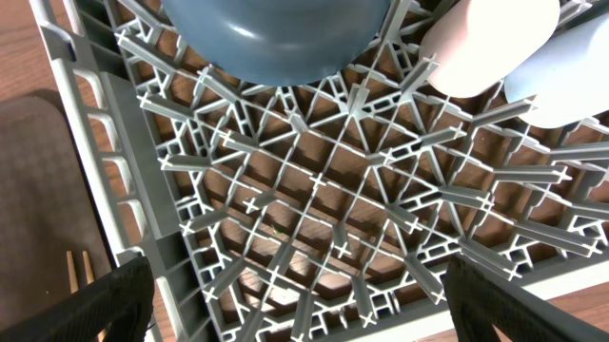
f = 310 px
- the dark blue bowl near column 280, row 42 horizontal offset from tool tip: 1.7 centimeters left
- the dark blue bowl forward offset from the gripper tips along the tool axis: 17.2 centimeters
